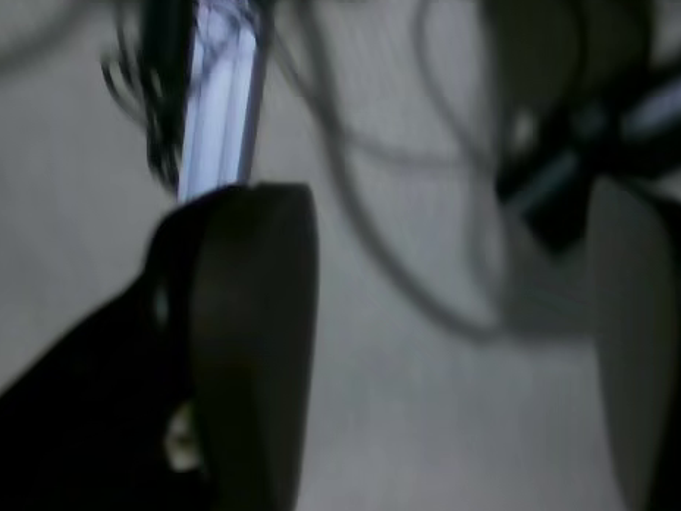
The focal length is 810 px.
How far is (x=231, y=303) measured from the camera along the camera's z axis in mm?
84

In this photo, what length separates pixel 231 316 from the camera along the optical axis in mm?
84

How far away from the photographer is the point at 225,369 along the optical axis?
0.279 feet

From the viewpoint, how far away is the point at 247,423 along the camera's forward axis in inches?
3.47

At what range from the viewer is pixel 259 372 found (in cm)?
8.7
